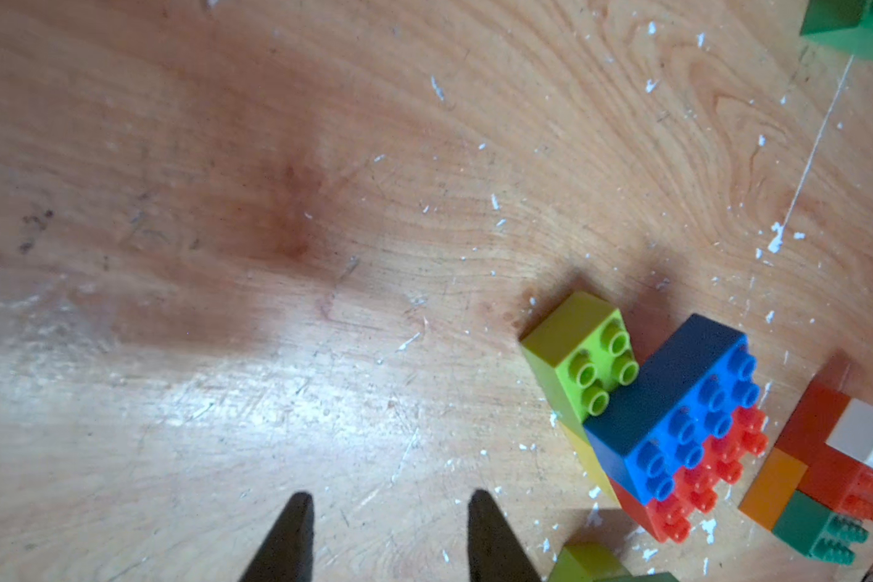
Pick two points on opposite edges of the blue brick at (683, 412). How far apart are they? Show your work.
Physical size: about 3.5 cm
Opposite edges: (640, 371), (709, 436)
Apparent size = sqrt((709 - 640)^2 + (436 - 371)^2) = 95 px
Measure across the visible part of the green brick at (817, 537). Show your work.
Physical size: about 3.0 cm
Opposite edges: (808, 556), (831, 511)
Apparent size = sqrt((831 - 808)^2 + (556 - 511)^2) = 51 px
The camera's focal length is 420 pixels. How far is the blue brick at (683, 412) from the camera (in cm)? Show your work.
Distance from the camera = focal length * physical size / apparent size = 420 * 3.5 / 95 = 15.5 cm
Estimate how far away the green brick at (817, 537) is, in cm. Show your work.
Distance from the camera = focal length * physical size / apparent size = 420 * 3.0 / 51 = 24.7 cm
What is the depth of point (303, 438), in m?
0.136
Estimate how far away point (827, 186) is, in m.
0.217
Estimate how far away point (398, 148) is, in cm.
12.2
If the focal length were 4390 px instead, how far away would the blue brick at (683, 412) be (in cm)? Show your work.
Distance from the camera = focal length * physical size / apparent size = 4390 * 3.5 / 95 = 161.7 cm
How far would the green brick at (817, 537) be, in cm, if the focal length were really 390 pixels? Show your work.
Distance from the camera = focal length * physical size / apparent size = 390 * 3.0 / 51 = 22.9 cm
